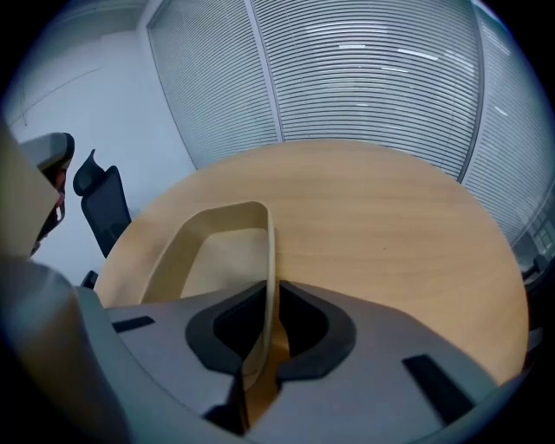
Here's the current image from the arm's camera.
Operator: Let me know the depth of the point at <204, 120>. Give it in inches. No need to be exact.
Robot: 33
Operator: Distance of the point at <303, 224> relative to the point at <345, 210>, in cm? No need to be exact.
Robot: 7
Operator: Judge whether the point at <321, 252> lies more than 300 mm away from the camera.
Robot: no
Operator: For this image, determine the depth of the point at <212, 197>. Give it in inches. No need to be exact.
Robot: 12
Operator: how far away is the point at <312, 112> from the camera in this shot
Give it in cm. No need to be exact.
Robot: 55
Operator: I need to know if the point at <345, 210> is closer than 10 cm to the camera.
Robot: no
